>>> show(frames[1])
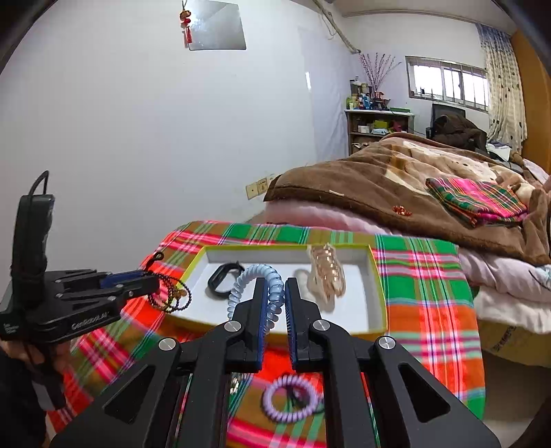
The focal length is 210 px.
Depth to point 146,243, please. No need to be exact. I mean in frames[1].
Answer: I'd estimate 91 cm.
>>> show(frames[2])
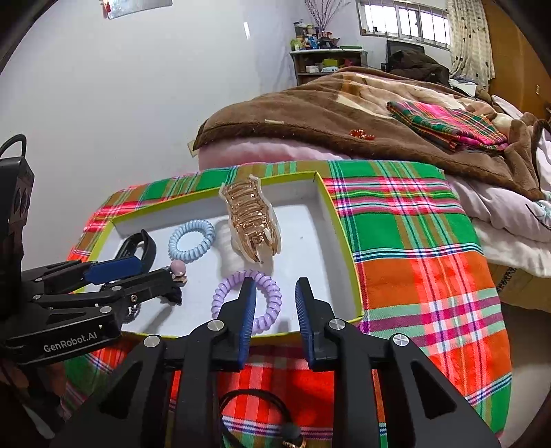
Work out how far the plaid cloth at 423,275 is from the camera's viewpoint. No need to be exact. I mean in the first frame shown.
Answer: 26 cm from the camera.
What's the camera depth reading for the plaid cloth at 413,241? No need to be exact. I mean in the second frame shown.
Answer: The depth is 16 cm.
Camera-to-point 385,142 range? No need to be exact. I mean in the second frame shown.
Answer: Roughly 34 cm from the viewpoint.
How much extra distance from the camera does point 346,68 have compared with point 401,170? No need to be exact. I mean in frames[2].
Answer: Something like 91 cm.
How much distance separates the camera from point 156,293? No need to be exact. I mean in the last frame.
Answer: I'd estimate 13 cm.
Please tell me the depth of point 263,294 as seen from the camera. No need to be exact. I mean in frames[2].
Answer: Around 16 cm.
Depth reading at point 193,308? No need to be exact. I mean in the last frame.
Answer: Roughly 16 cm from the viewpoint.
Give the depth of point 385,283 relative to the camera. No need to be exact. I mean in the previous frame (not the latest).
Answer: Somewhere near 27 cm.
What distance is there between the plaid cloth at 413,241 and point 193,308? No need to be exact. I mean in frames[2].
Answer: That's roughly 20 cm.
